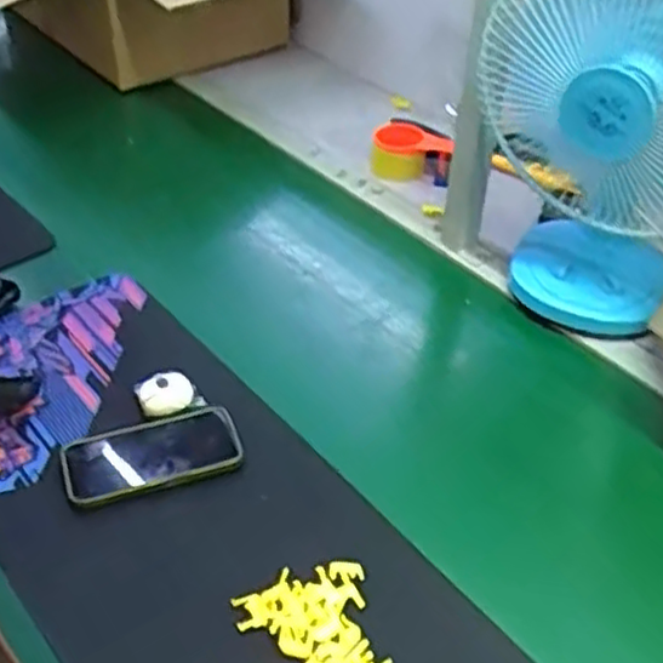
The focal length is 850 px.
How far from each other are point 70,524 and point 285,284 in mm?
478

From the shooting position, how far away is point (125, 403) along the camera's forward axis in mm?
879

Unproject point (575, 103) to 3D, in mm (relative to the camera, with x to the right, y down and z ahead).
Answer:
(250, -234, 872)

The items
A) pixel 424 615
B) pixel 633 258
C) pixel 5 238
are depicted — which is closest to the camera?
pixel 424 615

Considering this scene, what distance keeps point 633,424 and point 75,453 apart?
66.7cm

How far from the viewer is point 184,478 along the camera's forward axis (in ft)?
2.632

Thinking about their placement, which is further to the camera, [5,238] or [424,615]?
[5,238]

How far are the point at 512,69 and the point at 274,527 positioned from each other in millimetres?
591

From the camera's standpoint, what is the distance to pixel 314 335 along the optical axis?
1.183 meters

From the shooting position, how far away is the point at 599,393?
3.584 feet

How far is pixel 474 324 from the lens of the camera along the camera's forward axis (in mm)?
1180

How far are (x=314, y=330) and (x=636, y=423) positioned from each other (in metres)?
0.444

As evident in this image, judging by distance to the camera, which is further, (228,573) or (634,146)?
(634,146)

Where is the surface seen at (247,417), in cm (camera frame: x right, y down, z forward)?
(-8.3, 8.6, 84.4)

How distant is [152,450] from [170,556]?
0.366 feet

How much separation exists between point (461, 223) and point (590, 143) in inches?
10.64

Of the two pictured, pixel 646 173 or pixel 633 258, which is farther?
pixel 633 258

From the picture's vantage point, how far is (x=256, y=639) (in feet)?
2.282

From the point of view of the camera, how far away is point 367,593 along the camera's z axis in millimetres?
722

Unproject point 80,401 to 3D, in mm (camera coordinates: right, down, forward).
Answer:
(-260, 74, 886)

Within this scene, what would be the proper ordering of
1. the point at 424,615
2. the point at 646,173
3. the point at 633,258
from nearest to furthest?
the point at 424,615 < the point at 646,173 < the point at 633,258

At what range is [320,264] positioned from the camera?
1.150 metres

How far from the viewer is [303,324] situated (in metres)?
1.198
